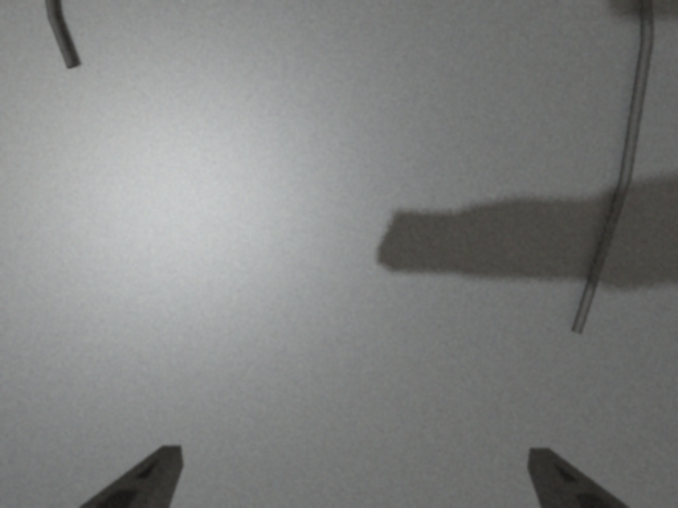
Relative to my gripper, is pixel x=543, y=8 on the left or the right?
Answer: Right.
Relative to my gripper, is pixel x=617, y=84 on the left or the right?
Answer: Right.
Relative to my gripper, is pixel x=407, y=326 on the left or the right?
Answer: Right.
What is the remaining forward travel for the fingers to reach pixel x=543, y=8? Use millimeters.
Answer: Something like 124mm.
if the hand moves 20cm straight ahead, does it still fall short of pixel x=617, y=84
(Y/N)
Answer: N
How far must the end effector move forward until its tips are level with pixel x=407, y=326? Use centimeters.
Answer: 11.7cm.
